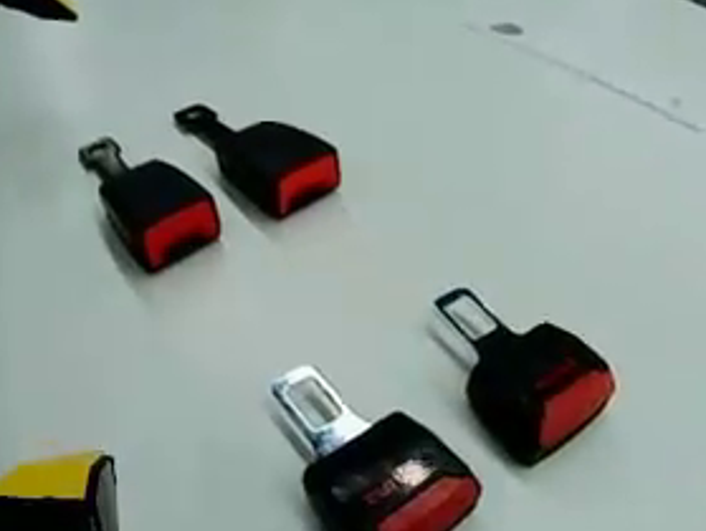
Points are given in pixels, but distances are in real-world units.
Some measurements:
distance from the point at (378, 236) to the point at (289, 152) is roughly 0.076 m
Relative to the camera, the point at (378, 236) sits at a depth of 0.325 m.
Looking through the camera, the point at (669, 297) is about 0.289 m away.
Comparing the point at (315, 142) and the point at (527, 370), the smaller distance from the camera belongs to the point at (527, 370).
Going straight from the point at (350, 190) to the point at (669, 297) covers 0.219 m.
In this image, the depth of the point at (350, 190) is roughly 0.360 m.
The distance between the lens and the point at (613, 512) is 0.192 m.
